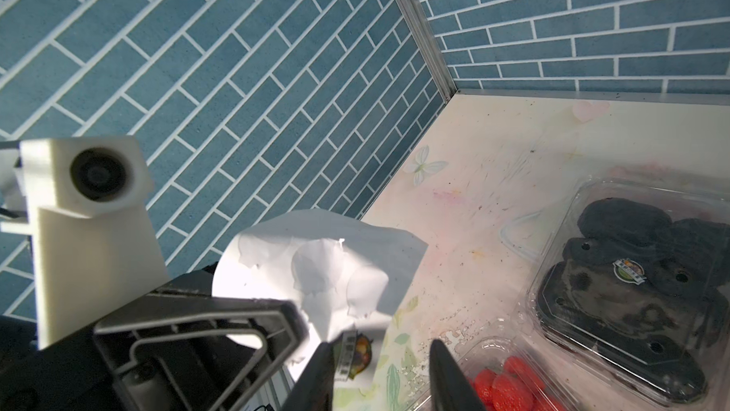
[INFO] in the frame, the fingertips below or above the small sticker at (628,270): Below.
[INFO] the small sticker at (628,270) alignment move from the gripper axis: Right by 25 cm and down by 9 cm.
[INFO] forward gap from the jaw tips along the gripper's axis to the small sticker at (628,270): 15 cm.
